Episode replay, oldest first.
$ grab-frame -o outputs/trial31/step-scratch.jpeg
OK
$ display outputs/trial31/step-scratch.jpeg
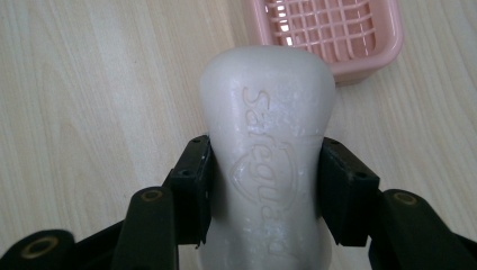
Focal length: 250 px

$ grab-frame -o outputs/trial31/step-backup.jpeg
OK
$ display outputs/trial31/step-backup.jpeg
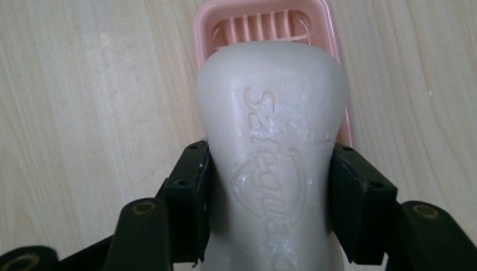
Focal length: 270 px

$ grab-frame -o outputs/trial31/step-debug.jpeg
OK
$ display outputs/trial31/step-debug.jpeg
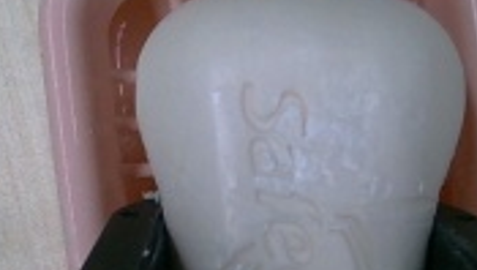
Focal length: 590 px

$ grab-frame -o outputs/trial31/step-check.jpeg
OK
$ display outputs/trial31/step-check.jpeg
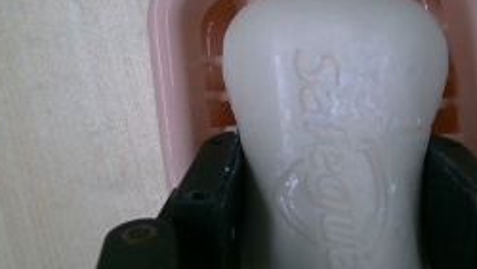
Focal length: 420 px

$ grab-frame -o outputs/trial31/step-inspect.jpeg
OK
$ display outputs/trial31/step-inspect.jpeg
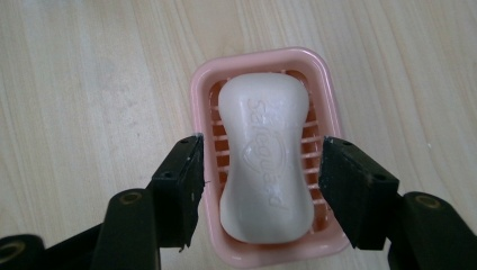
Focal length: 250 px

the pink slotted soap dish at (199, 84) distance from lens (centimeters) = 14.5
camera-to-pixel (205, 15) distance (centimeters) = 18.5
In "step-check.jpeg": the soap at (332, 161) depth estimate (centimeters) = 6.7
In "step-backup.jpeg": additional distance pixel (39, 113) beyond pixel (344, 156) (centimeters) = 11.5
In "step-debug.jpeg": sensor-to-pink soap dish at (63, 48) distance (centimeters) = 11.1
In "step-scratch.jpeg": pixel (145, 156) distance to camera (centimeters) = 17.0
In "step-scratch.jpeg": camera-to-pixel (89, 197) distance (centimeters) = 16.8
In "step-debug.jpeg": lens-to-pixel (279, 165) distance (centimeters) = 6.8
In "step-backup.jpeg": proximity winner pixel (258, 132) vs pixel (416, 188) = pixel (258, 132)
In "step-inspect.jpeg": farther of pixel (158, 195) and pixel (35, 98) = pixel (35, 98)
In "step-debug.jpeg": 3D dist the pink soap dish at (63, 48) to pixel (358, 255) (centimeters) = 7.0
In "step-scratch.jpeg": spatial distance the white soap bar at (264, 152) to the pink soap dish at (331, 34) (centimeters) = 13.0
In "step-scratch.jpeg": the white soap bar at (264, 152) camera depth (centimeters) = 6.7
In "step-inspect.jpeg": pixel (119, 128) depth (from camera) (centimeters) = 17.6
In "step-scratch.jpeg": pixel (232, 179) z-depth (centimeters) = 6.9
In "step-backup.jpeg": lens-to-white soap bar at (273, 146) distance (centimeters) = 6.7
